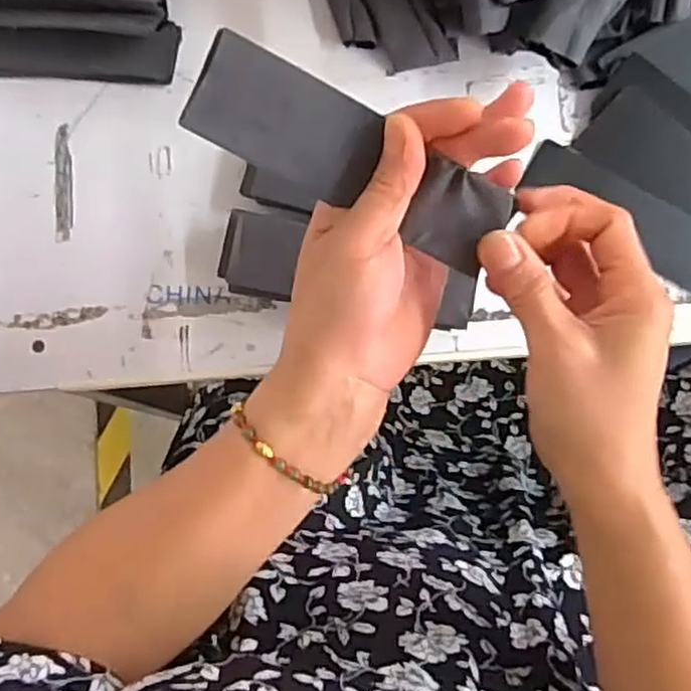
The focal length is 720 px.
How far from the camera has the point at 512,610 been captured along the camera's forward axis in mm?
431

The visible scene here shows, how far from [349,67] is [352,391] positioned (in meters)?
0.271

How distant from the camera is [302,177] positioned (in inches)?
12.54

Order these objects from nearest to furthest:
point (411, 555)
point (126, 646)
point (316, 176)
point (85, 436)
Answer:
point (316, 176), point (126, 646), point (411, 555), point (85, 436)

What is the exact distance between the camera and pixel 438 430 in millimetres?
687

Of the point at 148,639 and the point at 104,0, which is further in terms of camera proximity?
the point at 104,0

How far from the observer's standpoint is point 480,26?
0.451 meters

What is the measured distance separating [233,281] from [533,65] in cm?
25.6

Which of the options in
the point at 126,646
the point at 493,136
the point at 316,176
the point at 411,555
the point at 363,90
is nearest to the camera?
the point at 493,136

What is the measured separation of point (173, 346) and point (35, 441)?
910mm

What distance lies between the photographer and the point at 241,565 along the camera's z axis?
0.355m

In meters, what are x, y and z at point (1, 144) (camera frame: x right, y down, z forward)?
(-0.230, -0.135, 0.480)

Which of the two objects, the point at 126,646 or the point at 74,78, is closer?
the point at 126,646

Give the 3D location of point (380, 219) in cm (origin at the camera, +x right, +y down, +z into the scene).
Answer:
(1.5, -5.4, 30.6)

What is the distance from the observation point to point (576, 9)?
441 millimetres

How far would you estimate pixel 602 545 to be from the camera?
0.330m

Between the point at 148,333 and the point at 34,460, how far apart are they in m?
0.913

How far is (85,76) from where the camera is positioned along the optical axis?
48.5 cm

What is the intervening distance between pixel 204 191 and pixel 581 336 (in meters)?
0.281

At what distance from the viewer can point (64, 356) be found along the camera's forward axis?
1.520 ft

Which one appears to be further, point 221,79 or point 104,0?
point 104,0

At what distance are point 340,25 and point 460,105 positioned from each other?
239 mm

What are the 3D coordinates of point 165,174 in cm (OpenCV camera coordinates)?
(-12.2, -11.6, 48.5)
